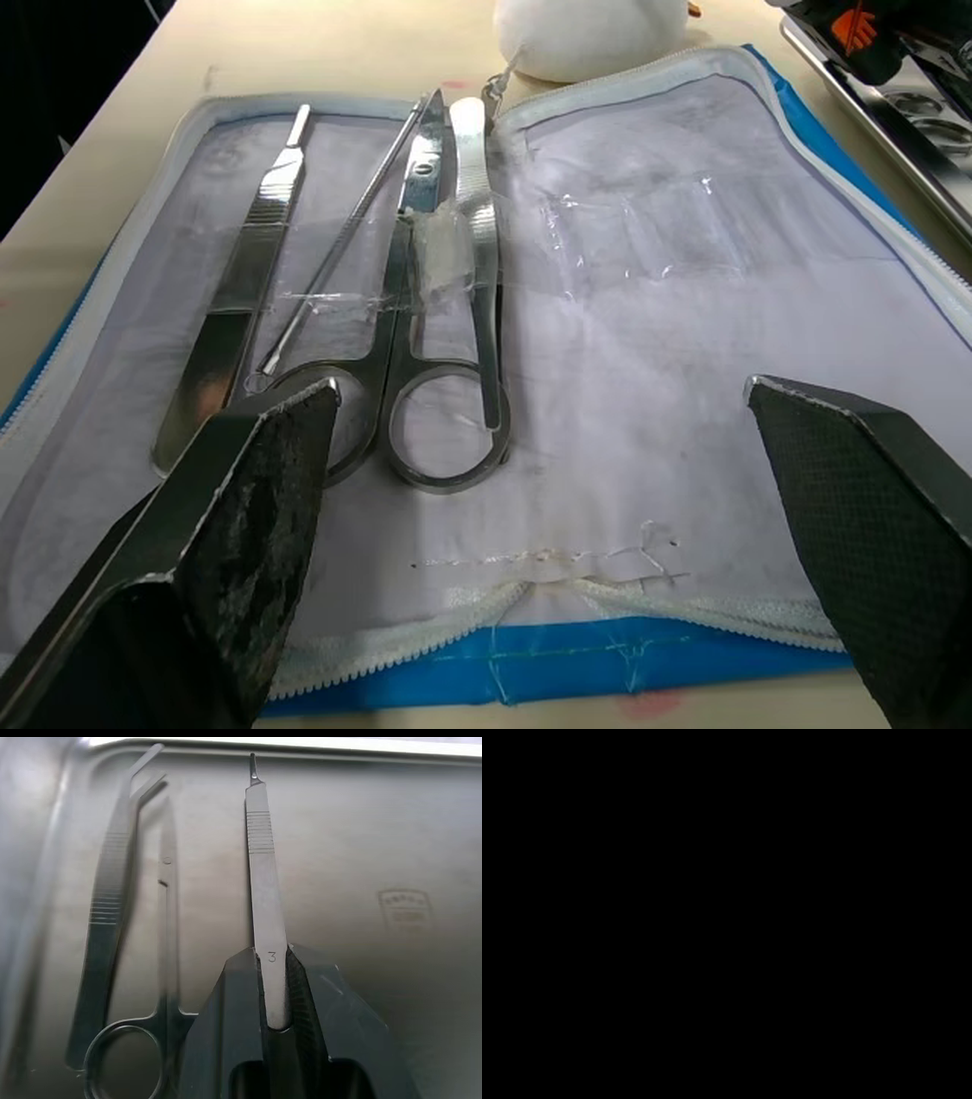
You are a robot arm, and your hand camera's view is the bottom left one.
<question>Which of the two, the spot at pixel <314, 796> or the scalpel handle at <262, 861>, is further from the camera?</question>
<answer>The spot at pixel <314, 796>.</answer>
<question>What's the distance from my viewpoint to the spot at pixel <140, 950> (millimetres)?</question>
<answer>107 mm.</answer>
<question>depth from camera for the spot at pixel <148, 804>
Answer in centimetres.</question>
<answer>13.6 cm.</answer>
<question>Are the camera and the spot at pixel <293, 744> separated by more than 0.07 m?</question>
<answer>Yep.</answer>
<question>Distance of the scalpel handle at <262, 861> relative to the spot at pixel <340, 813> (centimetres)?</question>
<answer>5.1 cm.</answer>
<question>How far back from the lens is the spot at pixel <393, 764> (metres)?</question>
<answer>0.161 m.</answer>
